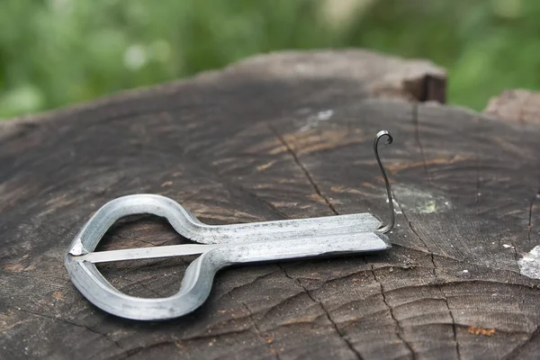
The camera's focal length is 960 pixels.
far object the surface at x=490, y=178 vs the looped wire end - the surface at x=490, y=178
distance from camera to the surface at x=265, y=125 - 329 mm
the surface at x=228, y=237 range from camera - 259 mm
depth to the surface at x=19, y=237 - 270 mm
